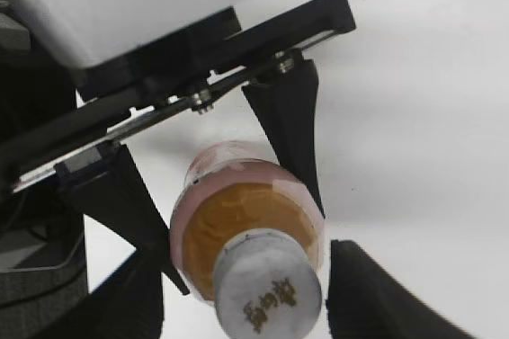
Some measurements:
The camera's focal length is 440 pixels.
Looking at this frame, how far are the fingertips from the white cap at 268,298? 0.011 meters.
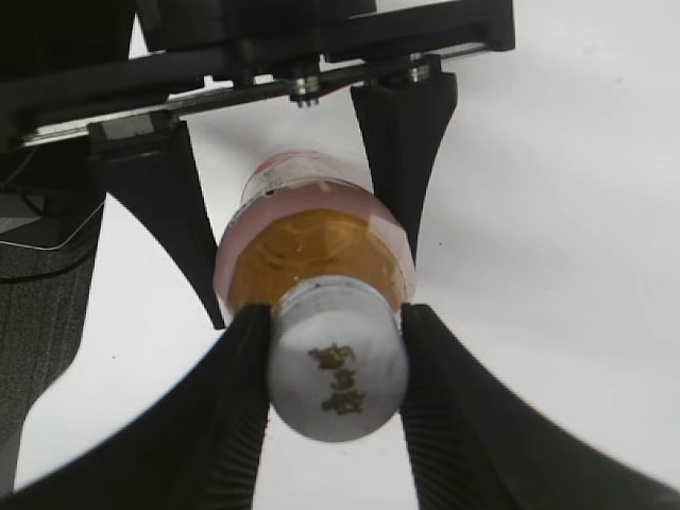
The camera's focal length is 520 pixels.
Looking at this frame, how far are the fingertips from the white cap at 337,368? 0.021 meters.
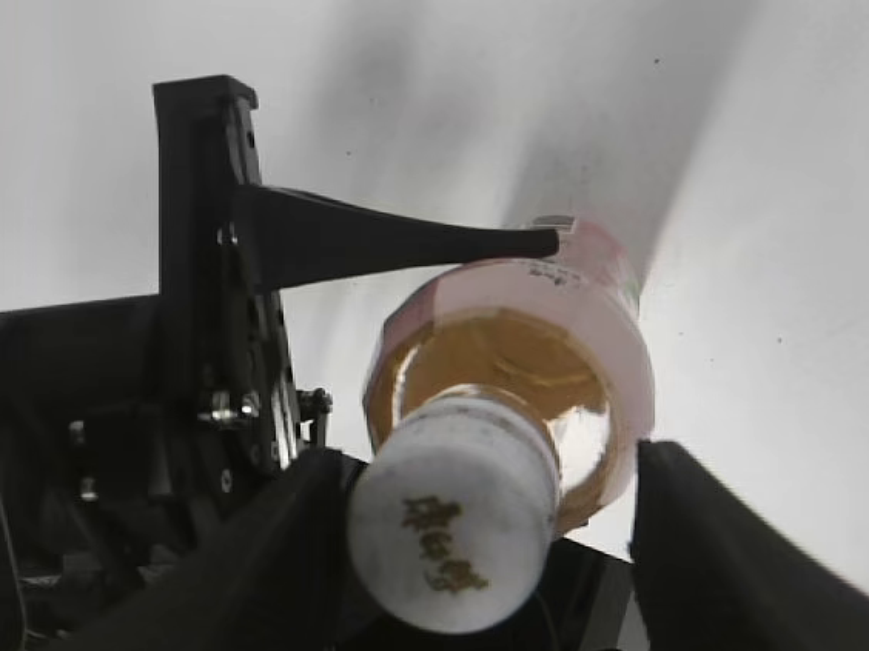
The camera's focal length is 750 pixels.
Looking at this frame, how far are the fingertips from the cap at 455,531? 0.021 meters.
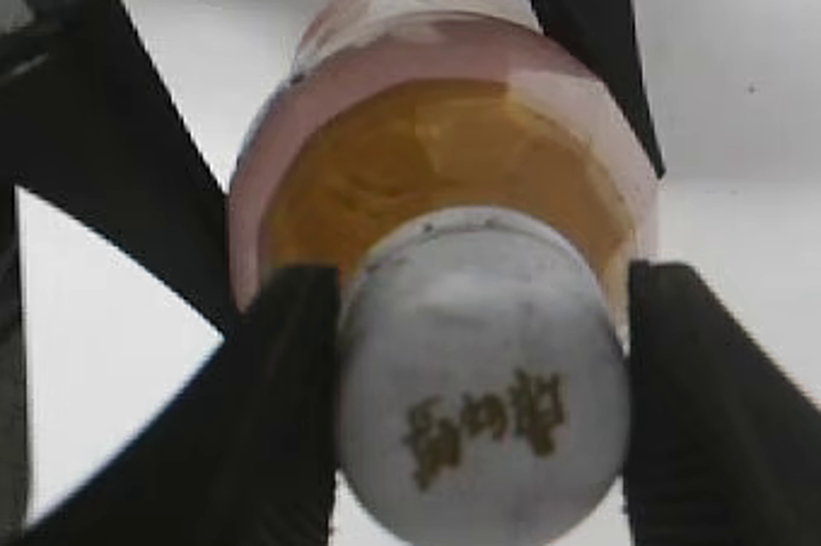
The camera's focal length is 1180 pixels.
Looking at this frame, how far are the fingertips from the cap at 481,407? 0.016 meters.
